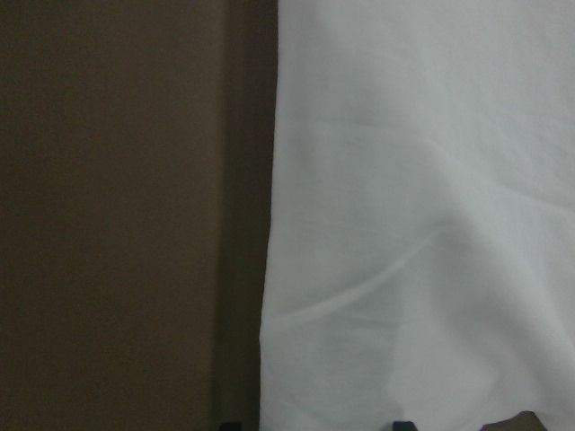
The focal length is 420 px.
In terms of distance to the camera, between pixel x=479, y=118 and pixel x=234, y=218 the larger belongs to pixel x=479, y=118.
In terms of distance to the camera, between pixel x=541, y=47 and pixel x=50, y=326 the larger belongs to pixel x=541, y=47.
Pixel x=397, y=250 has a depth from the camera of 180 mm.
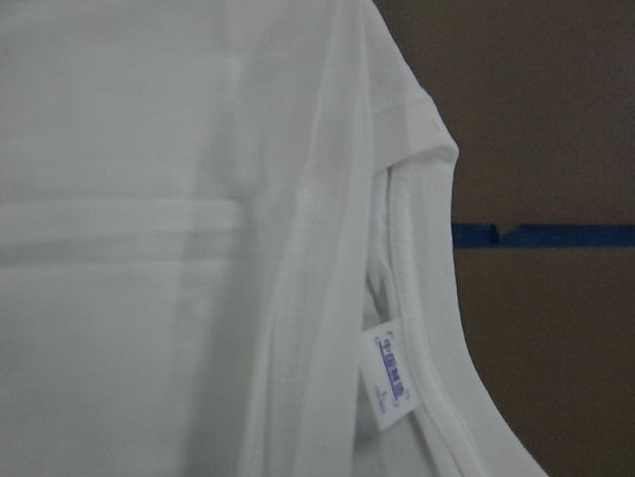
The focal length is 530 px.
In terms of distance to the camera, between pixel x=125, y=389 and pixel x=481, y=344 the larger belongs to pixel x=481, y=344.
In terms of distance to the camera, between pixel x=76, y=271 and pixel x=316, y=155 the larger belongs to pixel x=316, y=155.
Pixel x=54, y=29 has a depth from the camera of 166 mm.
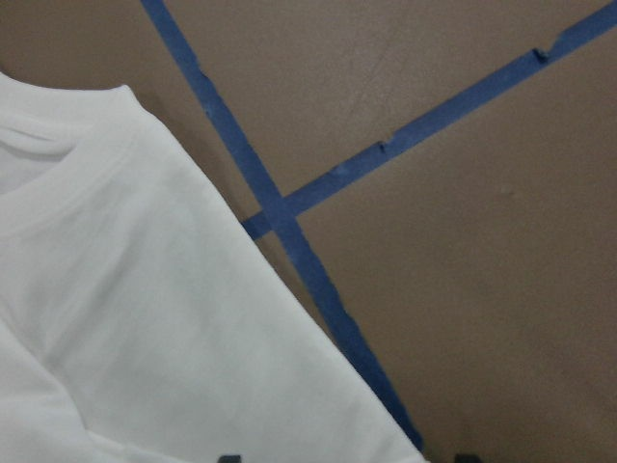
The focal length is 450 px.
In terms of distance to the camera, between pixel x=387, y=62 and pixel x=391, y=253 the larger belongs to pixel x=387, y=62.
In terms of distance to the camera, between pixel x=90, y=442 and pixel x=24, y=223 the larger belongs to pixel x=24, y=223.
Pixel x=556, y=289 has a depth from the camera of 154 mm.
